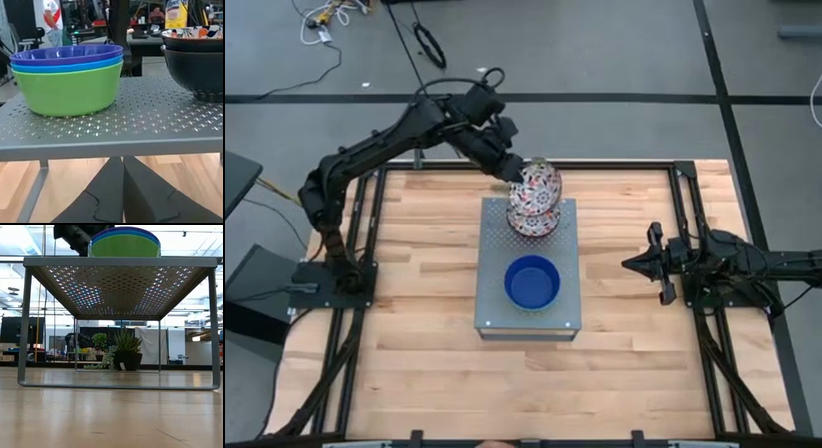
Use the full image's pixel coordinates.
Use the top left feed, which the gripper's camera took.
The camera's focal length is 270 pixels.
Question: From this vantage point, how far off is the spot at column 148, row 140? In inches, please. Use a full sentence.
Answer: The depth of the spot at column 148, row 140 is 8.1 inches.

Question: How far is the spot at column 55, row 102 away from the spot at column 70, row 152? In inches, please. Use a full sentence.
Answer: The spot at column 70, row 152 lies at a distance from the spot at column 55, row 102 of about 2.5 inches.

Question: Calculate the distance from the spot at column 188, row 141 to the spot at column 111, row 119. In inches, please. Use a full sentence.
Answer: The segment joining the spot at column 188, row 141 and the spot at column 111, row 119 has a length of 3.1 inches.

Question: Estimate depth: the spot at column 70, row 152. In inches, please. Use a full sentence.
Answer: The camera is separated from the spot at column 70, row 152 by 8.1 inches.

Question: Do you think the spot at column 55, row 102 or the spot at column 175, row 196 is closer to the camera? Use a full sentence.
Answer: Comparing the spot at column 55, row 102 with the spot at column 175, row 196, the nearer to the camera is the spot at column 175, row 196.

